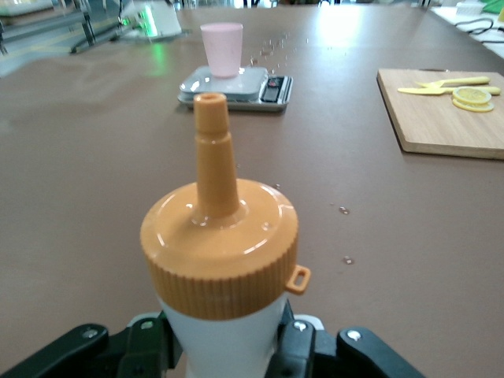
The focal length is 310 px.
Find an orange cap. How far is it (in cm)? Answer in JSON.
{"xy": [219, 236], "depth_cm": 8.8}
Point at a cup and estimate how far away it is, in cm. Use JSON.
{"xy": [223, 37], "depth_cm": 52.5}
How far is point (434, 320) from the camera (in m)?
0.235
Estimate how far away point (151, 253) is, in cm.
8.7
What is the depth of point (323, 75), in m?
0.693
